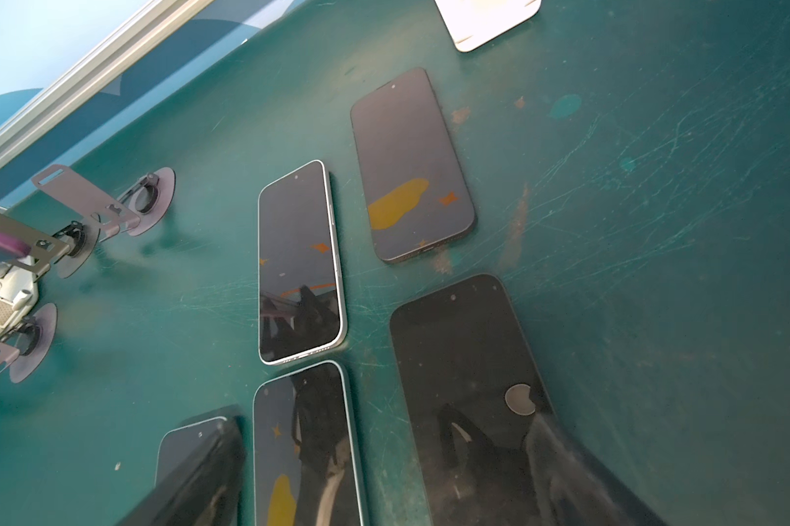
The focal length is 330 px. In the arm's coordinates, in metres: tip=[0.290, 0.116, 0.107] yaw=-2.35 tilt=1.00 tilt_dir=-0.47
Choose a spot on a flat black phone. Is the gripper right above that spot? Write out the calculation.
Flat black phone: pixel (466, 374)
Spot straight below the gripper: (452, 429)
Gap right in the image ≈ 0.010 m
Gap up in the image ≈ 0.024 m
Image right, in the arm's axes = (cos(yaw), sin(yaw)) = (cos(-2.35), sin(-2.35)) = (-0.703, -0.711)
Image up, in the arm's axes = (-sin(yaw), cos(yaw)) = (0.711, -0.703)
Move = gap right · image right + gap up · image up = 0.010 · (-0.703, -0.711) + 0.024 · (0.711, -0.703) = (0.010, -0.024) m
Goal = tip + move = (0.290, 0.116) + (0.010, -0.024) = (0.300, 0.092) m
Distance to move = √(0.010² + (-0.024)²) = 0.026 m
Lined up (within 0.02 m)? 0.026 ≥ 0.02, so no
